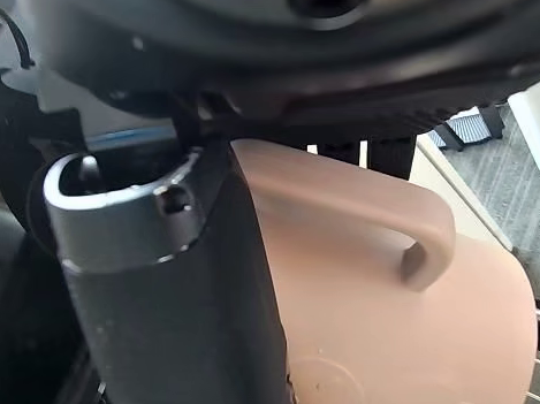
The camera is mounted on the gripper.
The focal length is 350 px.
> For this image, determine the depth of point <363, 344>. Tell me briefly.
Depth: 104 mm.
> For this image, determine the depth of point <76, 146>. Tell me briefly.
Depth: 173 mm.
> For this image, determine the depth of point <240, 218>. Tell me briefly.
Depth: 68 mm.
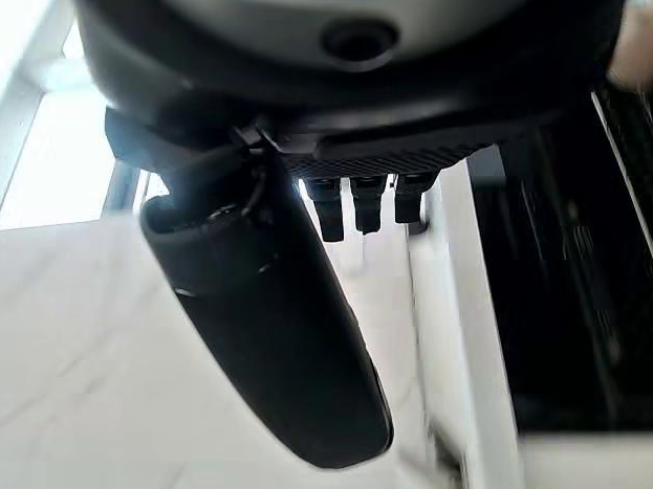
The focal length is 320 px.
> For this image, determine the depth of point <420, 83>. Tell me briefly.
Depth: 49 mm.
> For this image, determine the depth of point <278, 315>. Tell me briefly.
Depth: 68 mm.
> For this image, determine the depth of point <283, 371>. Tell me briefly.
Depth: 74 mm.
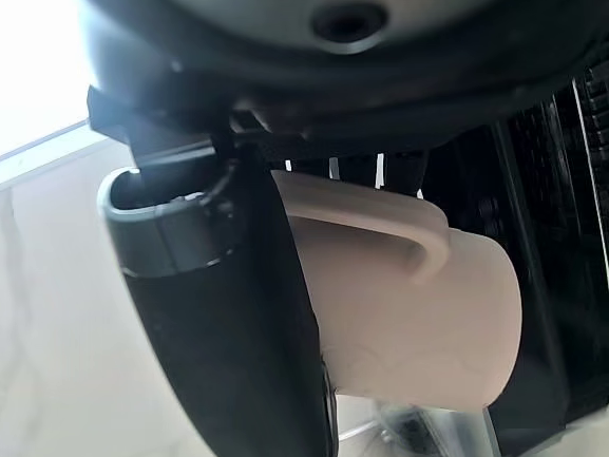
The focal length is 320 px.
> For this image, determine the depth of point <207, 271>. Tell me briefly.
Depth: 61 mm.
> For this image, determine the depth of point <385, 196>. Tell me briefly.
Depth: 95 mm.
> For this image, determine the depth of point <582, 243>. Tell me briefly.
Depth: 381 mm.
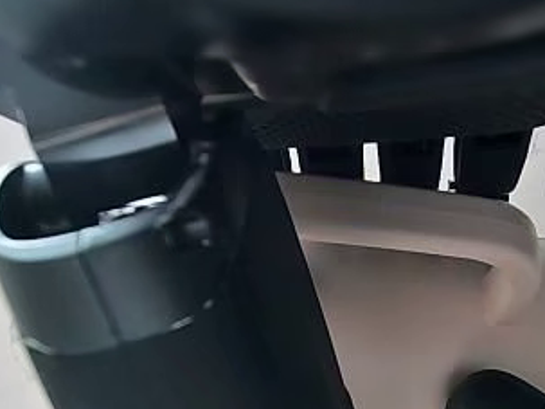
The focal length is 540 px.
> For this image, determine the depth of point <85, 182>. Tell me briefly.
Depth: 64 mm.
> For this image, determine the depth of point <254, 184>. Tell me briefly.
Depth: 66 mm.
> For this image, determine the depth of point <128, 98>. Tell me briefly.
Depth: 62 mm.
